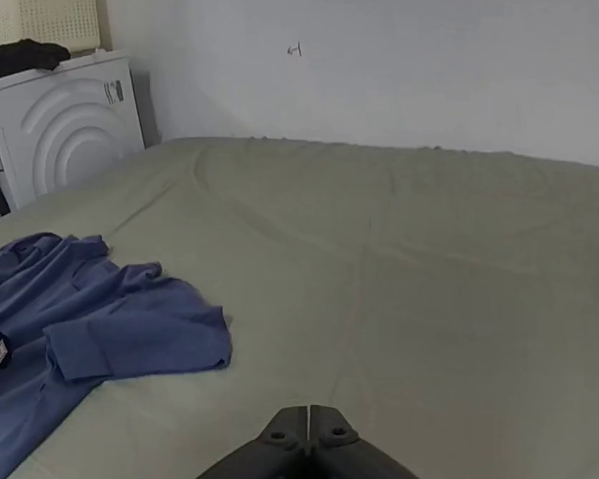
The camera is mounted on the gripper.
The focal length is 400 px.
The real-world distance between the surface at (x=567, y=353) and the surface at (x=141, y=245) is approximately 593 mm.
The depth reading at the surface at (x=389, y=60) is 1030 mm.
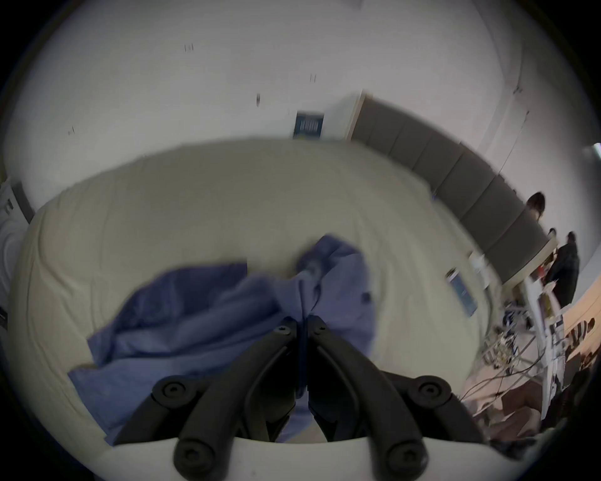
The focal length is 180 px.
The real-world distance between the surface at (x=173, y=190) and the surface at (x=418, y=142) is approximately 910 mm.
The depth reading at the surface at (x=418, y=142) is 595 mm.
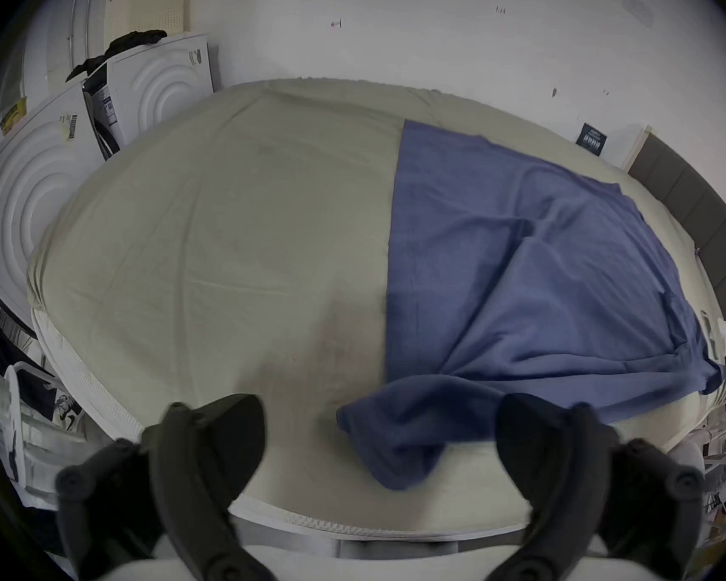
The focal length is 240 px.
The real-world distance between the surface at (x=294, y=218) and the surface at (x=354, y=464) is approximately 195 mm.
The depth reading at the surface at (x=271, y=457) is 113 mm.
